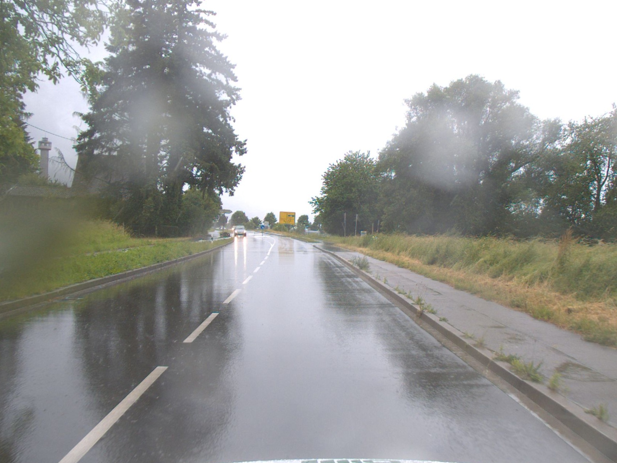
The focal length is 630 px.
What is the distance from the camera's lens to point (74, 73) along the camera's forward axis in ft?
38.4

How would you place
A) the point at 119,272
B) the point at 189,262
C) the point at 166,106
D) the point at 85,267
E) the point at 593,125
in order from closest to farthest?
the point at 85,267, the point at 119,272, the point at 189,262, the point at 166,106, the point at 593,125

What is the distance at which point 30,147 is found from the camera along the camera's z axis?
15168 mm

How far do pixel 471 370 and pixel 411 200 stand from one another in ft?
202

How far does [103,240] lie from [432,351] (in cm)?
2692

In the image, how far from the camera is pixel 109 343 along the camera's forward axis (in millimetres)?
8302

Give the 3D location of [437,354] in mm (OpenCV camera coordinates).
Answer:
(1644, 1488, 7937)

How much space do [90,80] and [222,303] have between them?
5121 mm

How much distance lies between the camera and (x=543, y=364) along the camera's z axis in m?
6.27

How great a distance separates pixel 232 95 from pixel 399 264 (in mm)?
38788

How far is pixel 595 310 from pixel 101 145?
5422 cm

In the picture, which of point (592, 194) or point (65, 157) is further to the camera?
point (592, 194)

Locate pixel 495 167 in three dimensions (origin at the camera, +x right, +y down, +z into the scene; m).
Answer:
(21.51, -6.94, 71.37)

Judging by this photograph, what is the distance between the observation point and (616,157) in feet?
218

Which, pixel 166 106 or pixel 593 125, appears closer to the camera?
pixel 166 106

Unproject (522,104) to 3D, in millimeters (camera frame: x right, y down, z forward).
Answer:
(23478, -13251, 68299)

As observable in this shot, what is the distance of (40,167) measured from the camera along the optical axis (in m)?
15.7

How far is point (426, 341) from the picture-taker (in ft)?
28.9

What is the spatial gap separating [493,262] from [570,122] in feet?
190

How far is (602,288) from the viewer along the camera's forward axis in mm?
11675

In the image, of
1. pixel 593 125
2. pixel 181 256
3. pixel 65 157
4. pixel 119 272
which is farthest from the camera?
pixel 593 125

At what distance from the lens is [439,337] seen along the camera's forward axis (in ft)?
31.4
